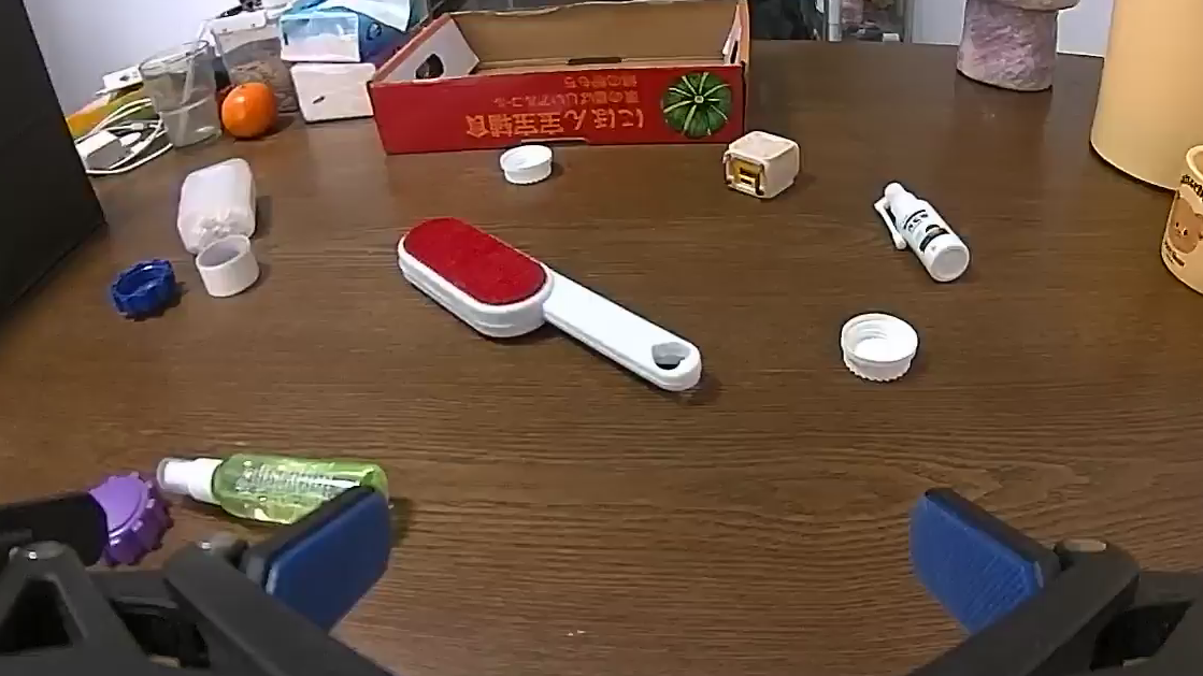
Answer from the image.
Where should a highlight box go to cover the small white spray bottle located at [916, 225], right or left? -> right
Cutting the print down the middle and keeping only the left piece, would you still have most of the white cap located at [879, 346]? -> no
If the image were mirrored left-to-right, which side would the red-and-white lint brush located at [503, 292] be on relative to the green bottle located at [253, 487], left or right? -> left
If this image were projected onto a thin translucent screen, which side of the green bottle located at [253, 487] would the white cap located at [879, 346] seem to be on, right or left, to someone standing beside the projector? -> right
When handing tools across in bottom-to-top image order, which of the green bottle located at [253, 487] or the white cap located at [879, 346] passes over last? -> the white cap
If this shot were displayed unmirrored, unlike a selfie preview, is the red-and-white lint brush located at [503, 292] on the left or right of the small white spray bottle located at [916, 225]? -> left
